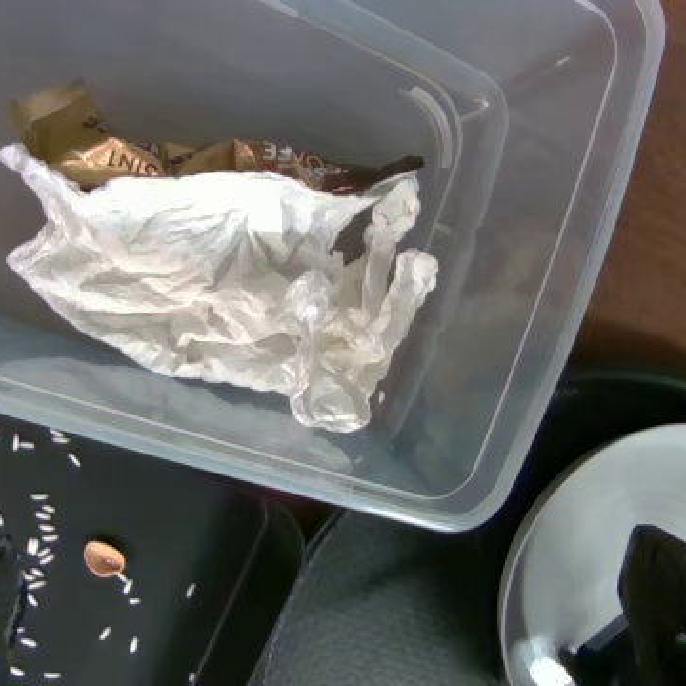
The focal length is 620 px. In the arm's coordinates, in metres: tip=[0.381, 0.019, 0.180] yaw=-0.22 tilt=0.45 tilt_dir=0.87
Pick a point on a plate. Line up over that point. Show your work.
Plate: at (683, 477)
Going straight down, the gripper lands at: (236, 398)
Offset right in the picture ≈ 0.242 m
Offset up in the picture ≈ -0.051 m
Picture right, in the arm's axes = (cos(yaw), sin(yaw)) = (cos(-0.22), sin(-0.22)) = (0.976, -0.218)
Picture up, in the arm's axes = (-sin(yaw), cos(yaw)) = (0.218, 0.976)
Move = offset right × picture right + offset up × picture up = 0.242 × (0.976, -0.218) + (-0.051) × (0.218, 0.976) = (0.225, -0.103) m
Goal = tip + move = (0.381, 0.019) + (0.225, -0.103) = (0.606, -0.084) m
Length of the move = √(0.225² + (-0.103)²) = 0.247 m
Lined up before moving (within 0.02 m)? 0.247 ≥ 0.02, so no
